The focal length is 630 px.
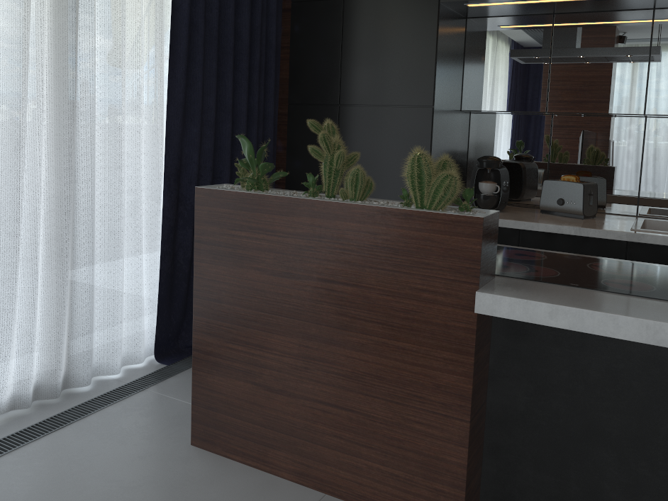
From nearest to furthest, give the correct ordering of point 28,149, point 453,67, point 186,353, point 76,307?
point 28,149, point 76,307, point 186,353, point 453,67

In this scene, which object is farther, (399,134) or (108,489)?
(399,134)

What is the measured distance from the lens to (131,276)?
300 cm

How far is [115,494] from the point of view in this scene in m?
2.07

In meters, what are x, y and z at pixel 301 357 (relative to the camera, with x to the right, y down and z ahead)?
(-0.11, 0.35, 2.10)

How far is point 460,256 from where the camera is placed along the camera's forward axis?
1.78 metres

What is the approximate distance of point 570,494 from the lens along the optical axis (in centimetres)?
192

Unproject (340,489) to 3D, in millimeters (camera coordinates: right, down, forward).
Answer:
(19, 766, 2096)

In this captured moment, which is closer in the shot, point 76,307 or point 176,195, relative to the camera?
point 76,307

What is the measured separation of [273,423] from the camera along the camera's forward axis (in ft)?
7.19

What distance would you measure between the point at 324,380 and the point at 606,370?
0.84m

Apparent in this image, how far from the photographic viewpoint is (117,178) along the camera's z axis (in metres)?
2.78

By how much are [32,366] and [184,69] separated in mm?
1485

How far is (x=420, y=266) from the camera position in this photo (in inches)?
72.4

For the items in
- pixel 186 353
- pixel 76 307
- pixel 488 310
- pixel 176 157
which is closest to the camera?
pixel 488 310

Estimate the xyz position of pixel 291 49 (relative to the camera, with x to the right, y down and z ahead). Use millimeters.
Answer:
(-258, -1202, 3666)

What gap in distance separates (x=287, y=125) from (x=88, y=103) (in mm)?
1381

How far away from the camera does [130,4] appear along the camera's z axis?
275 cm

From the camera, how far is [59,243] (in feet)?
8.50

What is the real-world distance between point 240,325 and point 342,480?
0.60 meters

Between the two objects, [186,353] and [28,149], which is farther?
[186,353]

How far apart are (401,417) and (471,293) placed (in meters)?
0.46

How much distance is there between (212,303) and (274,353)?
298 mm
